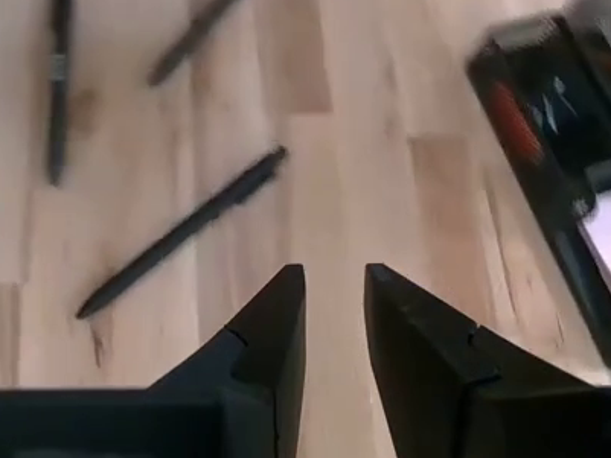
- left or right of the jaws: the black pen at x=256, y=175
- Easy: left.
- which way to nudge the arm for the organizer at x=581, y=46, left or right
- Should be right.
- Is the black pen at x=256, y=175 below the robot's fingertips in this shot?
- No.
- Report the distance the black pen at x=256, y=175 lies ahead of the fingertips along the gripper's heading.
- The black pen at x=256, y=175: 7.0 in.
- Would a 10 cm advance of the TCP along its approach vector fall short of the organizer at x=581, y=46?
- yes
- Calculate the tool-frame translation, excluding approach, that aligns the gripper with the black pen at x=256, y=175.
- Move 1.3 in left and 1.3 in down.
